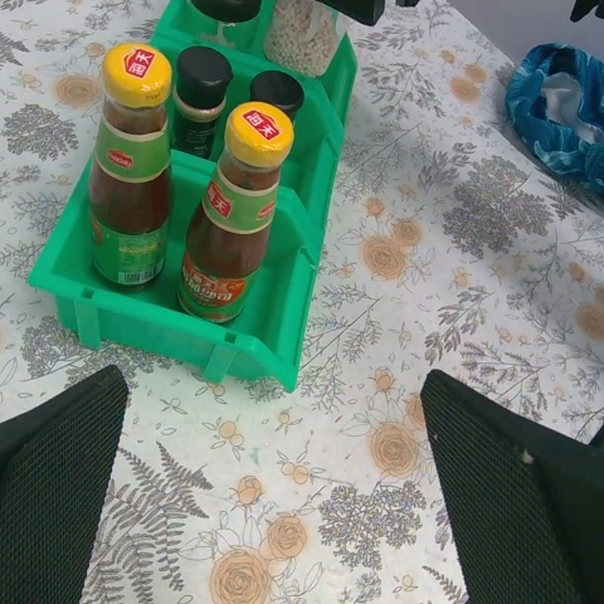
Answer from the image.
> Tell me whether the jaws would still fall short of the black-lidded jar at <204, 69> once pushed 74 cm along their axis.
no
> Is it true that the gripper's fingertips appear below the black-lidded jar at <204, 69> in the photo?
yes
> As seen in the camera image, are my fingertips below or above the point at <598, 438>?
above
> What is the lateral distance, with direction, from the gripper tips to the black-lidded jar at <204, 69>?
5.5 cm to the left
